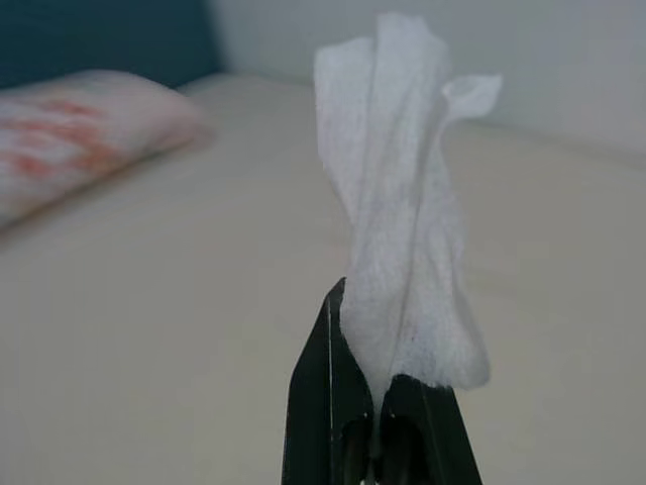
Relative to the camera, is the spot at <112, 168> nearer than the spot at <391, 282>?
nope
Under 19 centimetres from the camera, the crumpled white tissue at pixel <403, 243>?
yep
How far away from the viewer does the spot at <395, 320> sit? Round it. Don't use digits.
seven centimetres
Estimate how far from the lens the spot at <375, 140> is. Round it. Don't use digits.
nine centimetres
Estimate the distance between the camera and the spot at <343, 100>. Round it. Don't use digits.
ten centimetres
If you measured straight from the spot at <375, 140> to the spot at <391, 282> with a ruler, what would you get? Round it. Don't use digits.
three centimetres
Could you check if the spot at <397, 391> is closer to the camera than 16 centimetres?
yep
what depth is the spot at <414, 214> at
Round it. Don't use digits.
eight centimetres
